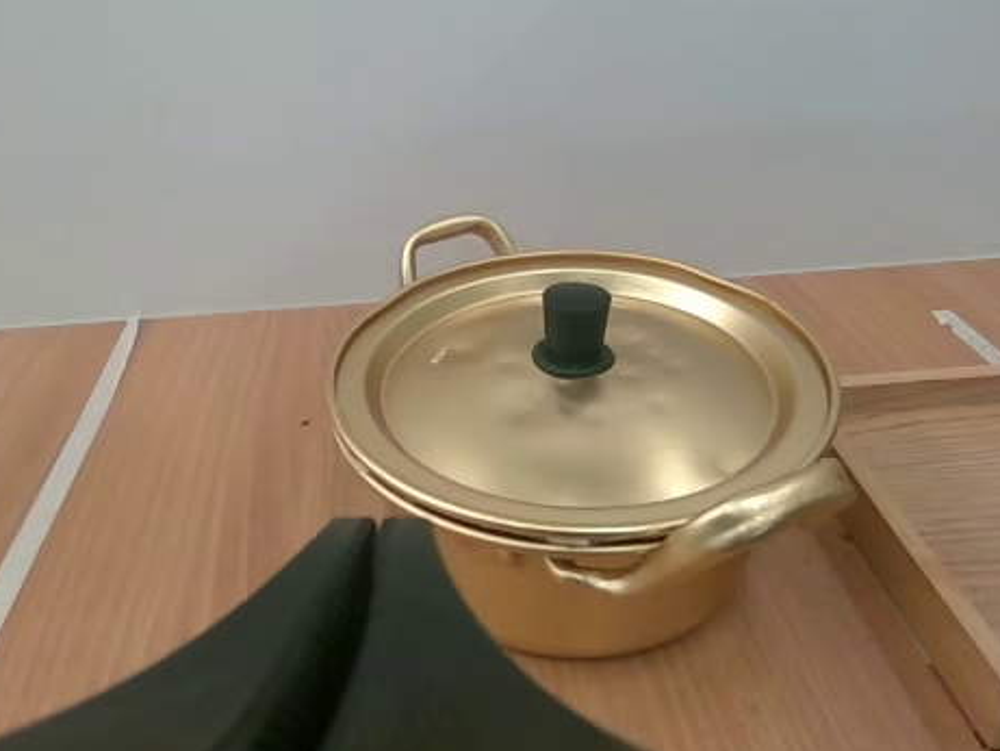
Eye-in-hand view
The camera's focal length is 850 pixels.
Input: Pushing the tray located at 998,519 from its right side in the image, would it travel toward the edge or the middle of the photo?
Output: the middle
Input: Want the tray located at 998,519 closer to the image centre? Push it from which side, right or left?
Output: right
